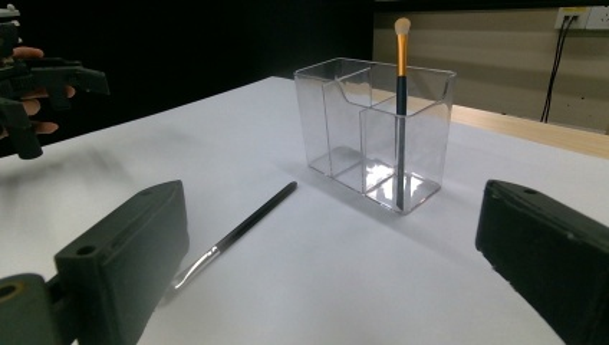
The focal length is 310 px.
The organiser is roughly 128 mm across.
The distance from the organiser near (356, 132) to the makeup brush near (402, 23) is 97 mm.
